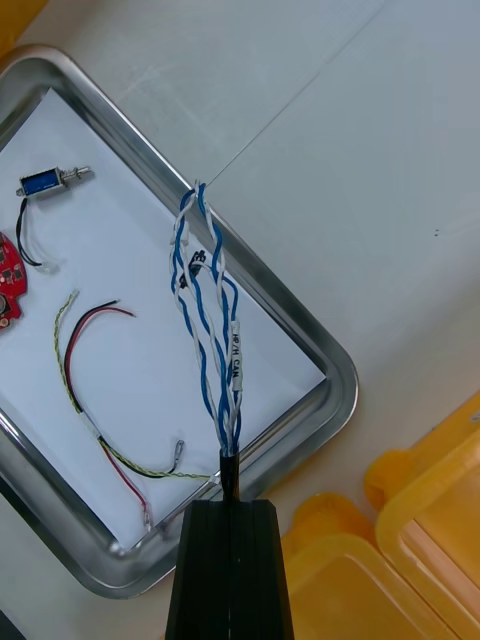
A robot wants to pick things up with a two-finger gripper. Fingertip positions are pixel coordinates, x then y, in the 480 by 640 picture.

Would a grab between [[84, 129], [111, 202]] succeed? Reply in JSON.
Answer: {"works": false, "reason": "misses"}

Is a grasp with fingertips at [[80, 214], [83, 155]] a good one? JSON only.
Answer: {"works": false, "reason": "slips"}

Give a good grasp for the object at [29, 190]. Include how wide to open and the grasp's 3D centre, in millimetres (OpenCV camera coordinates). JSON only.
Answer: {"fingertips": [[49, 161], [62, 207]], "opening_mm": 36, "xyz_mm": [-134, -103, 299]}

